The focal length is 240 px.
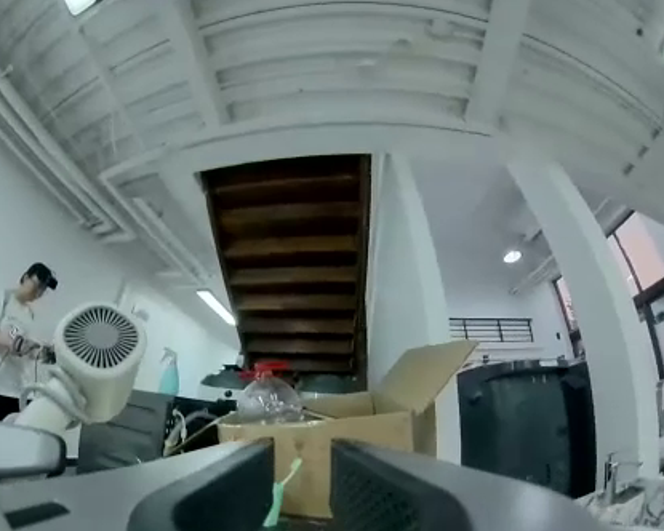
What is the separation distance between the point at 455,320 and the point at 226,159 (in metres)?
6.561

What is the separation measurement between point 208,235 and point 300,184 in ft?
3.485

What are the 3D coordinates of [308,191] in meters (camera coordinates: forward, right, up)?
(1.914, -0.180, 0.590)

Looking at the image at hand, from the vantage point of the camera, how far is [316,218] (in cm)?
197.7

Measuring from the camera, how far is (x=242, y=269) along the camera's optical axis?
2206 mm

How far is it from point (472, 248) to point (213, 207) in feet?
14.018

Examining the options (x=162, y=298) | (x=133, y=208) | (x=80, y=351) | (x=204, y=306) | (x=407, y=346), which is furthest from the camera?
(x=204, y=306)

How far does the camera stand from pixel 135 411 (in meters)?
0.636

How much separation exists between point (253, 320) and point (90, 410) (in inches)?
95.46

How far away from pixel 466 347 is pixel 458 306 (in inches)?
249.22

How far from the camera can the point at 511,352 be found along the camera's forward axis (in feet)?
17.715

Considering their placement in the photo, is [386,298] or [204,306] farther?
[204,306]

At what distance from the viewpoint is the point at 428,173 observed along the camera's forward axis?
9.414 ft

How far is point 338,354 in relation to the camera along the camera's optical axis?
2.486 metres

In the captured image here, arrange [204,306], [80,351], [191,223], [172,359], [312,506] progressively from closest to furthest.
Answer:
[80,351] < [312,506] < [172,359] < [191,223] < [204,306]

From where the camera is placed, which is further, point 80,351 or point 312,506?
point 312,506

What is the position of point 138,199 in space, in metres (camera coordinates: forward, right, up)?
(1.678, -1.585, 0.639)

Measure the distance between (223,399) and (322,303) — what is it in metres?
1.247

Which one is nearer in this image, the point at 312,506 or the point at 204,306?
the point at 312,506

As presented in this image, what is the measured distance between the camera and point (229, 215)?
1969mm

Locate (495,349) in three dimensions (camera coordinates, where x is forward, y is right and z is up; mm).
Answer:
(5551, 4351, -1990)

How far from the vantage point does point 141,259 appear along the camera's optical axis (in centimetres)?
245.9

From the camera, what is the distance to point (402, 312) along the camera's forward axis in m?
1.316
